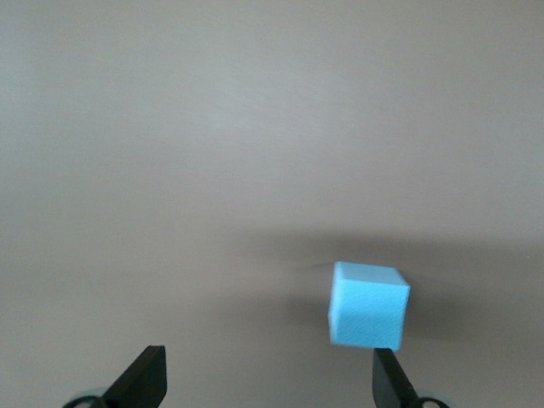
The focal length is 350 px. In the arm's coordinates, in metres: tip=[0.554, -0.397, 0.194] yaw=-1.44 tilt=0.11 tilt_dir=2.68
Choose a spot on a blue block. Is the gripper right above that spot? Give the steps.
Blue block: at (367, 306)
Going straight down, the gripper lands at: (294, 246)
Gap right in the picture ≈ 0.064 m
Gap up in the picture ≈ -0.032 m
Picture right, in the arm's axes = (cos(yaw), sin(yaw)) = (cos(-1.44), sin(-1.44)) = (0.130, -0.991)
Picture up, in the arm's axes = (-sin(yaw), cos(yaw)) = (0.991, 0.130)
Move = gap right * picture right + gap up * picture up = 0.064 * (0.130, -0.991) + (-0.032) * (0.991, 0.130) = (-0.023, -0.068) m
New position = tip + move = (0.554, -0.397) + (-0.023, -0.068) = (0.531, -0.465) m
Distance to move = sqrt((-0.023)^2 + (-0.068)^2) = 0.072 m
Lined up (within 0.02 m)? 0.072 >= 0.02, so no
